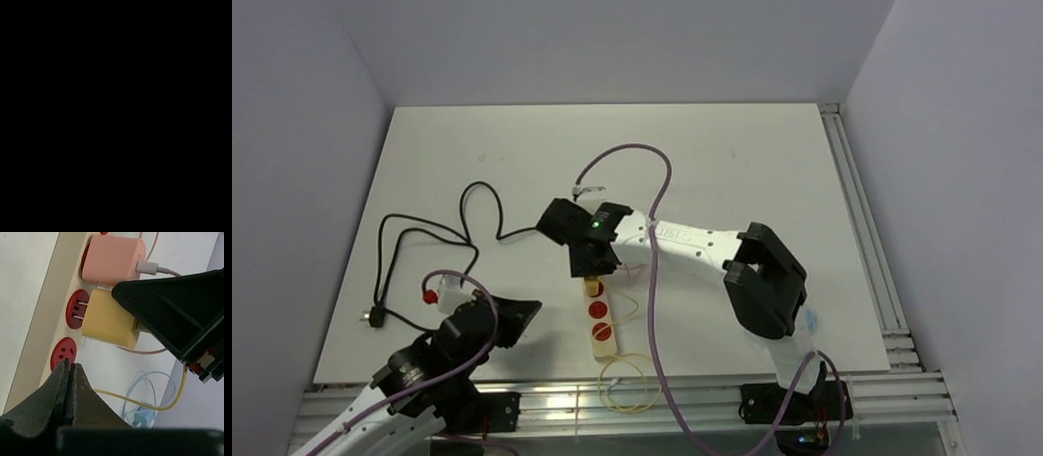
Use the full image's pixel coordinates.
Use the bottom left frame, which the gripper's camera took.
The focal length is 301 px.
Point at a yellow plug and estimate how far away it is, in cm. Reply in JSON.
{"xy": [109, 320], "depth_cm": 23.4}
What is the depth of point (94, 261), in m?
0.25
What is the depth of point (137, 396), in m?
0.59
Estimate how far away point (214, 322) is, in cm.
18.7
